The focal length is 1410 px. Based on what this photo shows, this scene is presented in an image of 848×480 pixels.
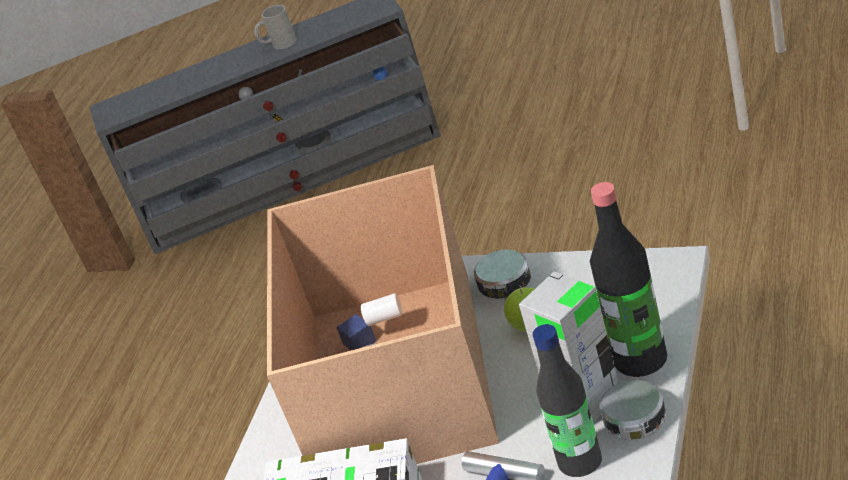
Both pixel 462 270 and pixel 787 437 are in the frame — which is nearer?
pixel 462 270

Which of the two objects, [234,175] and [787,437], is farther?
[234,175]

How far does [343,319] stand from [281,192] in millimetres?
1836

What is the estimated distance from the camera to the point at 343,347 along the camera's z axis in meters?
2.170

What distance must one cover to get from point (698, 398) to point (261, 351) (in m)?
1.124

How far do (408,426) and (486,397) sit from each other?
115 mm

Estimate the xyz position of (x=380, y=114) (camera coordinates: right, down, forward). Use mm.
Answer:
(-126, -365, 4091)

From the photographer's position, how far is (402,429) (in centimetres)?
189.6

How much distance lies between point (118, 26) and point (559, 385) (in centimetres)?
377.0

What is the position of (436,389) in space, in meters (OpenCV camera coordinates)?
(0.017, 0.198, 1.859)

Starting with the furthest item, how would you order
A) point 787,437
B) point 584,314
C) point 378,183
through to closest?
point 787,437 > point 378,183 > point 584,314

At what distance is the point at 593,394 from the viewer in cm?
189.2

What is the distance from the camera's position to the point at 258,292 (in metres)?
3.735

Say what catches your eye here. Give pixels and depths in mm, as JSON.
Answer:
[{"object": "cylinder", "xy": [381, 309], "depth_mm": 2108}, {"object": "can", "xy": [502, 273], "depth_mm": 2160}]

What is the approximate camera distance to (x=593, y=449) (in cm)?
182.7

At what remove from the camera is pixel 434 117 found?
4.068 metres

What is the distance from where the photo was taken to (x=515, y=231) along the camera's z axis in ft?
11.994

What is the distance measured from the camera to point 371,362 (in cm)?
182.2
